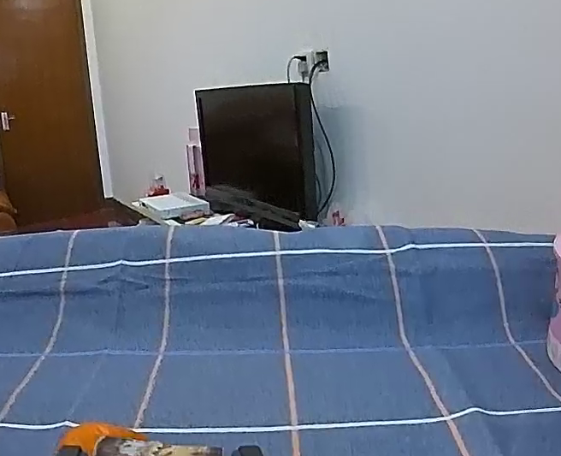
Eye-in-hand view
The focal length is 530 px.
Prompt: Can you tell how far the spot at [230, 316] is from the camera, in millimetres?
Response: Maybe 392 millimetres.

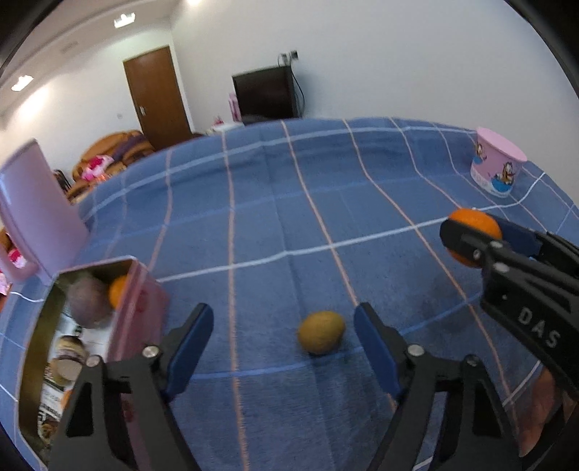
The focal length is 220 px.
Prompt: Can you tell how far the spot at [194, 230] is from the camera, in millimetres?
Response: Maybe 232 millimetres.

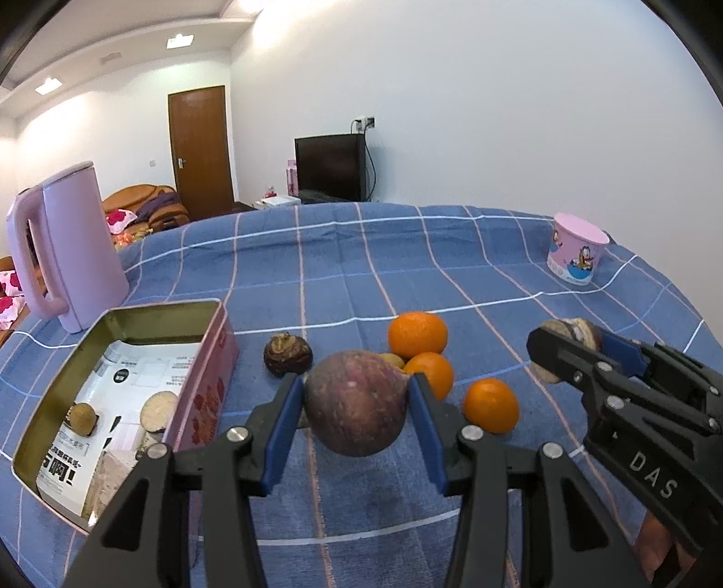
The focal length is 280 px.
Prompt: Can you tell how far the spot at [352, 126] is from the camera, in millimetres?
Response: Maybe 1569 millimetres.

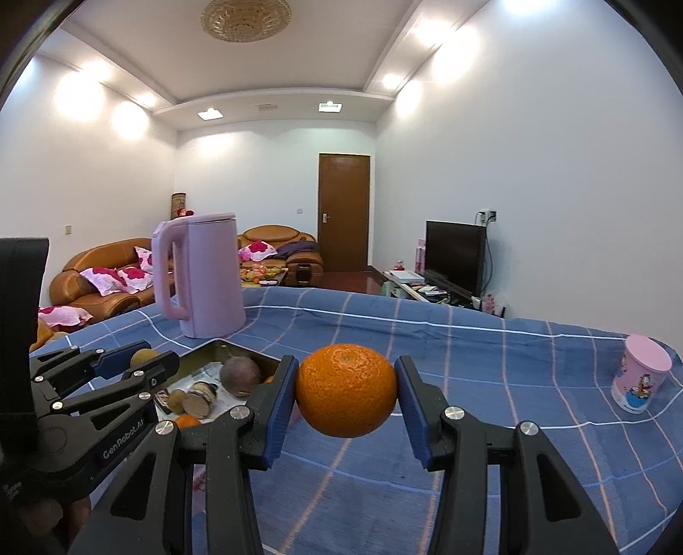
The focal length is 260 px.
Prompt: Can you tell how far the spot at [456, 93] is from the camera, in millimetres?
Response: Maybe 1566 millimetres.

